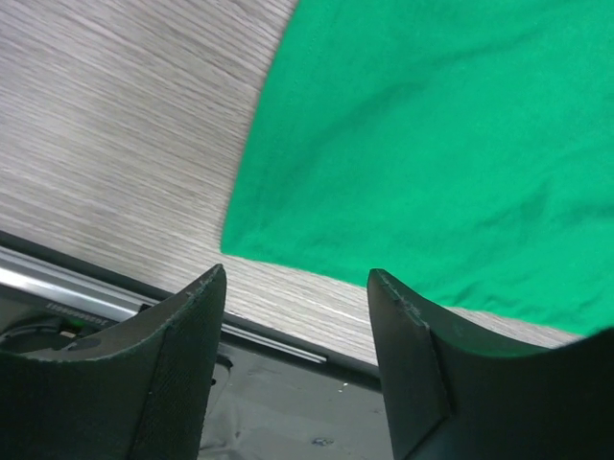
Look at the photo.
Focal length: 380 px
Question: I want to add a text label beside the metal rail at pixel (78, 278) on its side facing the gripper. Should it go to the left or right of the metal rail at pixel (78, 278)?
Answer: right

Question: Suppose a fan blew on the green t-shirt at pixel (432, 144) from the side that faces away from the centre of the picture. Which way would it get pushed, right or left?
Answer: left

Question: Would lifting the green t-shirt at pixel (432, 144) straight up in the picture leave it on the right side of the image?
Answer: yes

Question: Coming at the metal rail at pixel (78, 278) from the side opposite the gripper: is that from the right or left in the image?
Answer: left

